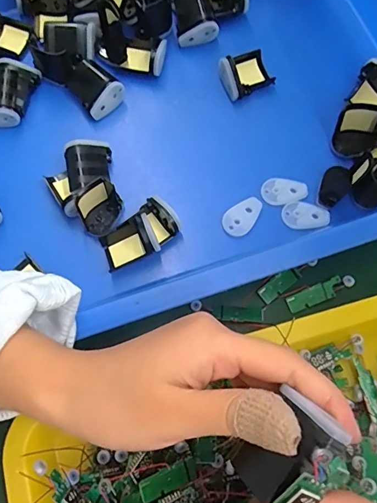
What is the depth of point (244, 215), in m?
0.319
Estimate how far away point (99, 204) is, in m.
0.293
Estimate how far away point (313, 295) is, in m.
0.305
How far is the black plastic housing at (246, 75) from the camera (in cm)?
35.2
